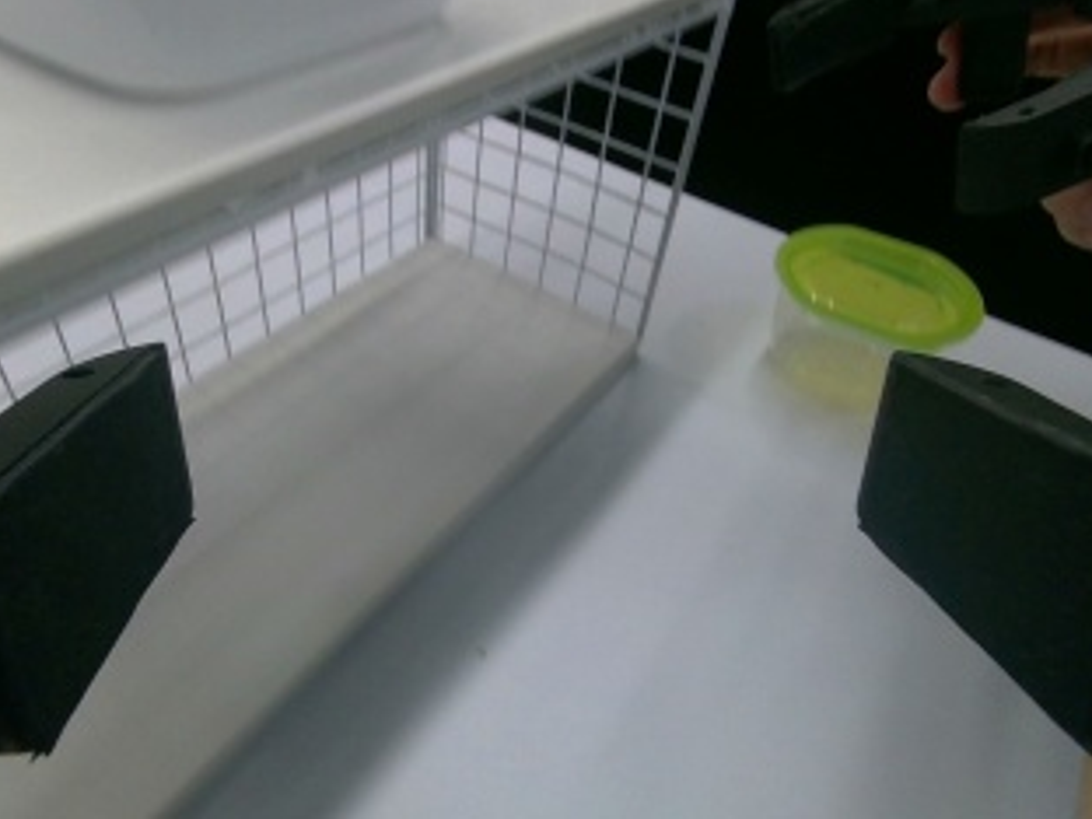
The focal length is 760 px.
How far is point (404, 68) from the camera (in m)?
0.19
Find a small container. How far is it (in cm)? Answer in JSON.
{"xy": [876, 299], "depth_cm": 40.6}
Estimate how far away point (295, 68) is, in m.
0.18
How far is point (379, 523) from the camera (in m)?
0.32
